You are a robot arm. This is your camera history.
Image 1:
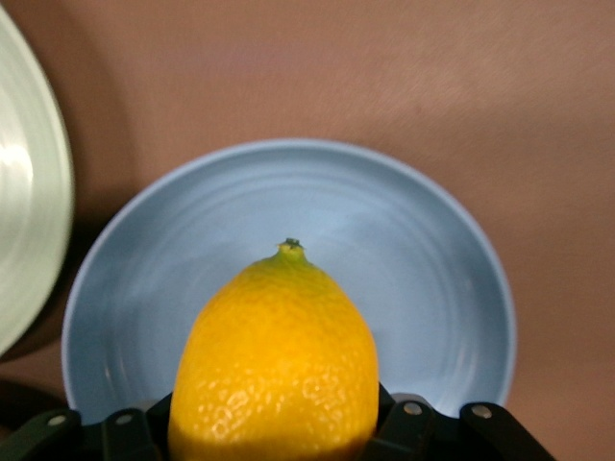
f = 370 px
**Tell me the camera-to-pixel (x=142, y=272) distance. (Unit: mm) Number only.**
156

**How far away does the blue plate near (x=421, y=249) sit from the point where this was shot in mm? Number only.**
165

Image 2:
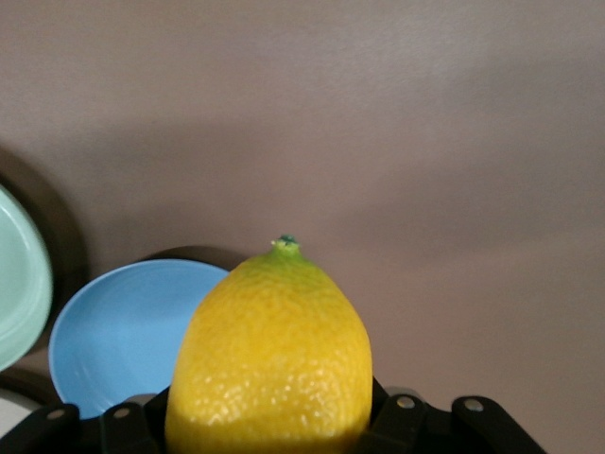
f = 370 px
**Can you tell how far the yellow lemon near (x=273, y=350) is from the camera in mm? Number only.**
88

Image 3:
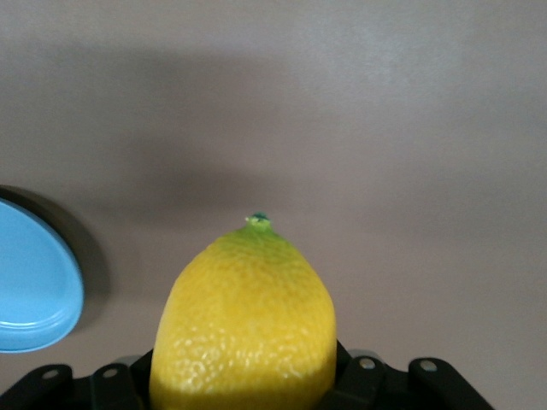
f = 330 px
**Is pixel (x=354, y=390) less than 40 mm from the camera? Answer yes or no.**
no

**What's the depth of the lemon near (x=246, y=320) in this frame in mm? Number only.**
88

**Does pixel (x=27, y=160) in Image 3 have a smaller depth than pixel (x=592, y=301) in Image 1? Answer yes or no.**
no

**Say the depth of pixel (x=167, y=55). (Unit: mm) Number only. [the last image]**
275

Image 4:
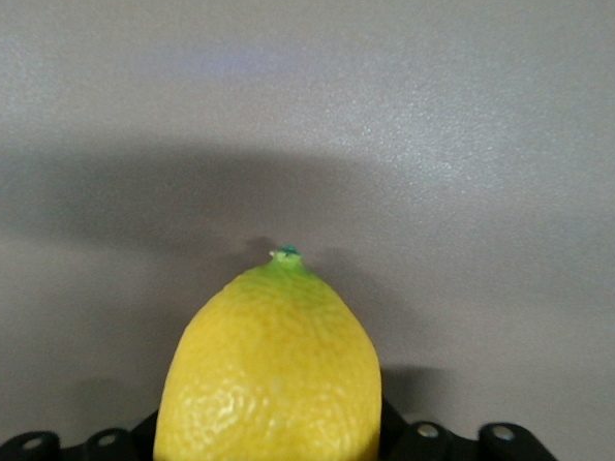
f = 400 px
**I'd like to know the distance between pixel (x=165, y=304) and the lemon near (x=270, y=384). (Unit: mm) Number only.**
64

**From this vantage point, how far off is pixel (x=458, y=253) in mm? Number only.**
131

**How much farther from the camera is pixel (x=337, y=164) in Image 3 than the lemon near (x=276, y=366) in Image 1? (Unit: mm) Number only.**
224

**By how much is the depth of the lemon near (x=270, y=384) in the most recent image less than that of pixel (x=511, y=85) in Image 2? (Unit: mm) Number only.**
196

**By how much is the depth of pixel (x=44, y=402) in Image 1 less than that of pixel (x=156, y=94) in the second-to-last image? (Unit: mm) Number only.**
103

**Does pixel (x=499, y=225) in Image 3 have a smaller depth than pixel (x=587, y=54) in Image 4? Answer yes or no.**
no

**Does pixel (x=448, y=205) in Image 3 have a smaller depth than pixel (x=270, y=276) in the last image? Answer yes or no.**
no

